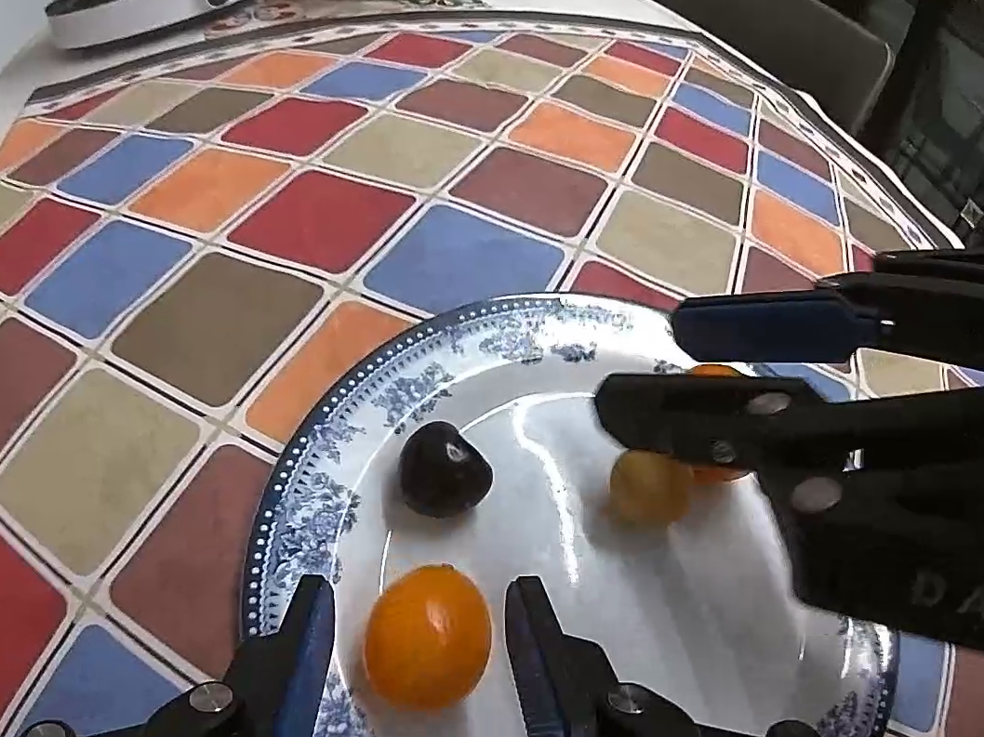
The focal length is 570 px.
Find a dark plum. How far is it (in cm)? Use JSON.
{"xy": [445, 467], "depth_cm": 16.0}
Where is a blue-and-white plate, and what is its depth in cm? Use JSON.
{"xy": [332, 467], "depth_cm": 17.0}
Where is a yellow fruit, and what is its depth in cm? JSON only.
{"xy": [649, 486], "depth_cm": 15.8}
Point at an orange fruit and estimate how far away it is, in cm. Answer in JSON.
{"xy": [426, 638], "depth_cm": 12.2}
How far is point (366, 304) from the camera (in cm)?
22.0
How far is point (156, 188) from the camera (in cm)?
26.5
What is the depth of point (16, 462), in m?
0.179
